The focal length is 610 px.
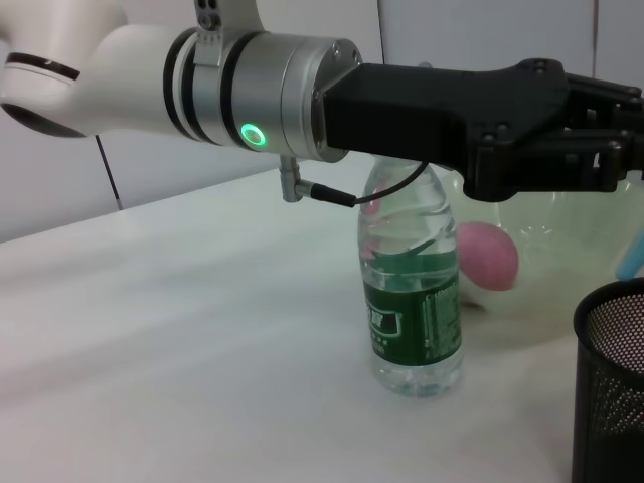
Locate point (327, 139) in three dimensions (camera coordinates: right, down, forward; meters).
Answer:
(0.000, -0.050, 0.297)

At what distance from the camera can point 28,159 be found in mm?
739

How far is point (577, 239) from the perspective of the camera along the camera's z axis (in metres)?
0.538

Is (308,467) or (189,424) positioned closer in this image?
(308,467)

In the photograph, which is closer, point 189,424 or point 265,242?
point 189,424

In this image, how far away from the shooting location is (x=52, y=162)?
751mm

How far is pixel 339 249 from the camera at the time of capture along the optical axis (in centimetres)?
60.3

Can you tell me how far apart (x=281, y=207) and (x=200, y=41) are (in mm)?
426

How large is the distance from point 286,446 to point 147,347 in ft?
0.570

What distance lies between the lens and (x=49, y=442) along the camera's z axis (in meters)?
0.404

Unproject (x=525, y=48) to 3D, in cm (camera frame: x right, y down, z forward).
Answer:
(19.0, -18.7, 59.3)

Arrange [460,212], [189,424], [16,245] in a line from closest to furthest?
1. [189,424]
2. [460,212]
3. [16,245]

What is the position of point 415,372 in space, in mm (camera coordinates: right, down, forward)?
(54, 81, 380)

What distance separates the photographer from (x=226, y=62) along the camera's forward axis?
29.9 cm

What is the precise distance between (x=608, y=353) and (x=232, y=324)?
295 mm

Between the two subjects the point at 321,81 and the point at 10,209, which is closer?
the point at 321,81

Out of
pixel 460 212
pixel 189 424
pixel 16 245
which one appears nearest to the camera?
pixel 189 424

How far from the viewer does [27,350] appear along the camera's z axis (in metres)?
0.511

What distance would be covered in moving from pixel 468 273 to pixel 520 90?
20.1cm

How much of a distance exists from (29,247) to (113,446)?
1.336 ft

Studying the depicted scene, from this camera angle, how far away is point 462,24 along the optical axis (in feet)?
2.203

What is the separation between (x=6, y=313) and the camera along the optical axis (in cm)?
57.6

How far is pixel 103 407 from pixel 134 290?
0.171 m
